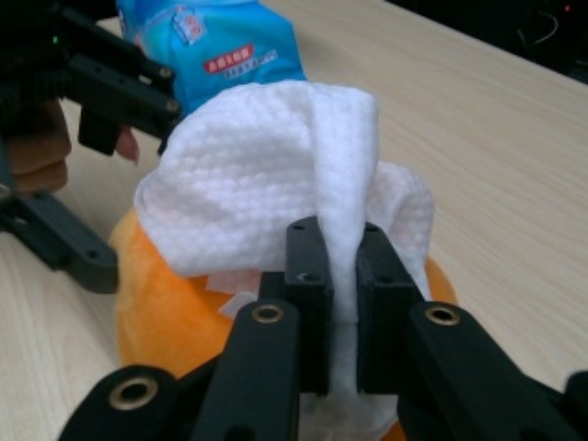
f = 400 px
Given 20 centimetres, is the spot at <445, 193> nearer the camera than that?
No.
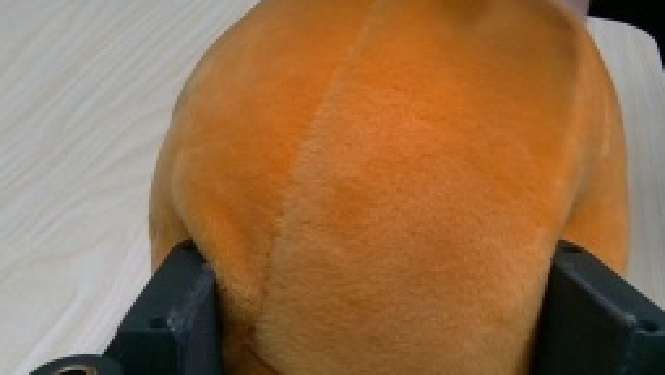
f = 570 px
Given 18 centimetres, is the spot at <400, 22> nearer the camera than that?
Yes.
